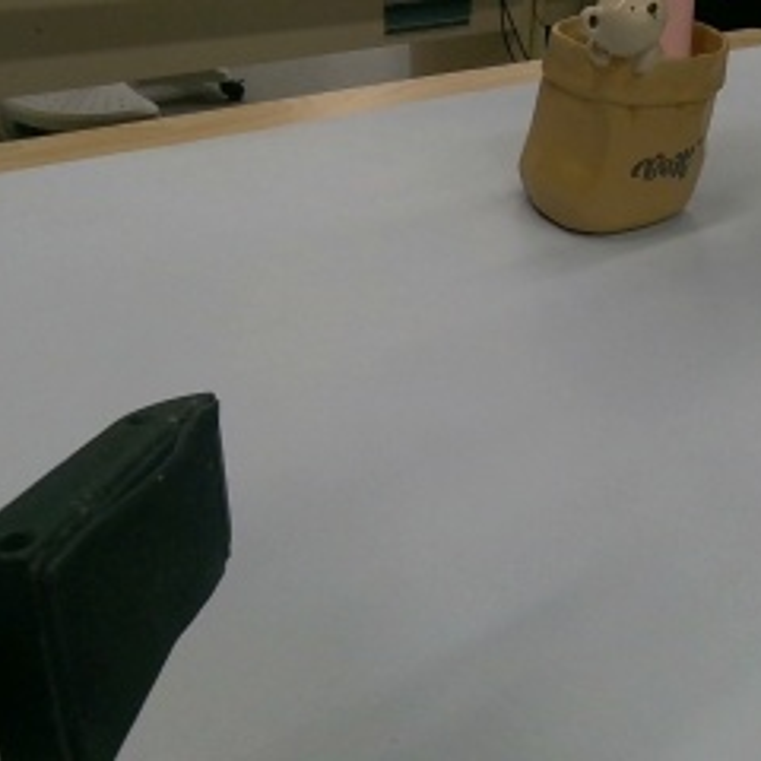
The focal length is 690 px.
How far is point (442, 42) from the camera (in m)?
1.741
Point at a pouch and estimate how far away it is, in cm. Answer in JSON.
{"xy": [619, 137], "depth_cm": 28.5}
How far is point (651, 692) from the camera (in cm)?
15.9
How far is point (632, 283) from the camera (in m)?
0.288
